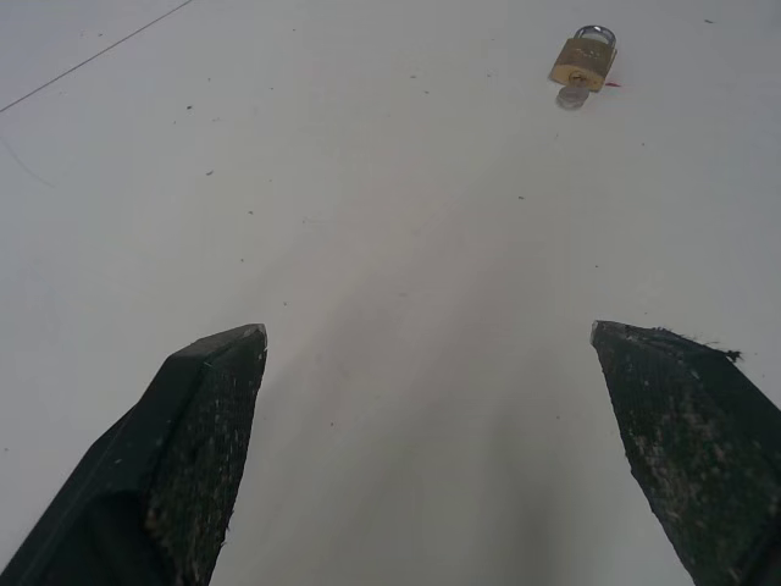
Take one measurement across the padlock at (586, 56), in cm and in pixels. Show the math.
Actual size ≈ 2.3 cm
Edge pixels: (563, 47), (611, 66)
Size in pixels = √((611 − 563)² + (66 − 47)²) = 52 px
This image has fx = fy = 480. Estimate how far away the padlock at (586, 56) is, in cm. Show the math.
Depth = focal length × actual size / size in pixels = 480 × 2.3 / 52 = 21.2 cm
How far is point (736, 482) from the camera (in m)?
0.062
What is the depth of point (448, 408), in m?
0.144
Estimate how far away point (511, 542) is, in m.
0.122
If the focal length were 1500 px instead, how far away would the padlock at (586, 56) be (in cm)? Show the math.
Depth = focal length × actual size / size in pixels = 1500 × 2.3 / 52 = 66.3 cm
